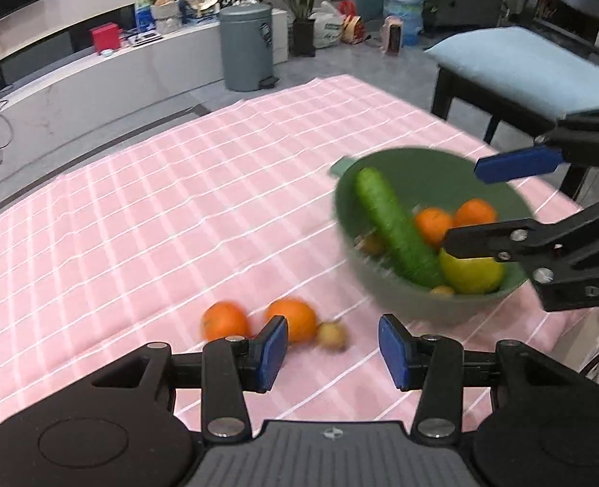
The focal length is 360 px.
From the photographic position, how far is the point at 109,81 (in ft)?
4.54

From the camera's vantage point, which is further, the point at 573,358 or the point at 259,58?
the point at 259,58

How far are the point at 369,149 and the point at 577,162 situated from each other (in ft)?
1.20

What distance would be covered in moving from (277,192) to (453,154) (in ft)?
0.71

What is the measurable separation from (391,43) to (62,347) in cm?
231.5

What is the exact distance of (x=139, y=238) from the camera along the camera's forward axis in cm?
39.4

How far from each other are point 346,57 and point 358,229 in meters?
1.99

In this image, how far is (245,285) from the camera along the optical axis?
1.138 feet

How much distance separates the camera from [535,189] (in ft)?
1.47

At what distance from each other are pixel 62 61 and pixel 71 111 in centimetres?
38.4

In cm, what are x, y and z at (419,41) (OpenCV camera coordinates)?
(86.5, -151.0, 224.5)

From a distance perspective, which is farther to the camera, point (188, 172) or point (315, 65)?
point (315, 65)

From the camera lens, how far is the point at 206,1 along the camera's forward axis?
5.092ft

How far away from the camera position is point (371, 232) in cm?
36.6

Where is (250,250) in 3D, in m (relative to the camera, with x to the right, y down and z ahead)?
(-0.053, 0.007, 0.377)

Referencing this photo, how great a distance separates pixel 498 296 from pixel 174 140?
19.94 inches

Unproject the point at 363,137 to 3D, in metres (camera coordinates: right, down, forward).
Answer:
(0.097, -0.163, 0.527)

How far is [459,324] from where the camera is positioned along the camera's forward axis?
0.989ft

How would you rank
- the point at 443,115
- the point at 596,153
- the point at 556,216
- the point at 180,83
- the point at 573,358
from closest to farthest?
the point at 596,153 < the point at 573,358 < the point at 556,216 < the point at 443,115 < the point at 180,83

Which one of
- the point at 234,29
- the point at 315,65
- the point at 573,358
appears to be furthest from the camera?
the point at 315,65

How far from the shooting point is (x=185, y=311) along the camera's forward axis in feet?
1.08

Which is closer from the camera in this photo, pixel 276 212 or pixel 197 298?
pixel 197 298

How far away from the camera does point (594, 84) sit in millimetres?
515
